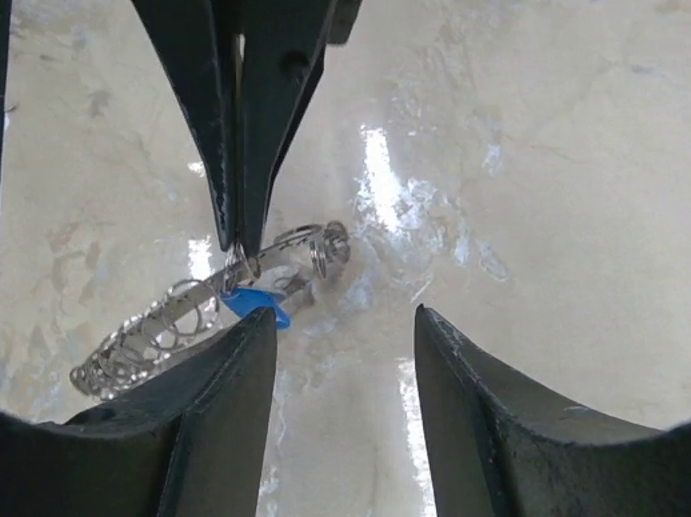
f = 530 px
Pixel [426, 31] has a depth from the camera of 393 millimeters.
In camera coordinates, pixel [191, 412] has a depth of 76 millimeters.
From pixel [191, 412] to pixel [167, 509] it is 16 millimeters.
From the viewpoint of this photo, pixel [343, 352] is 327 millimeters away.
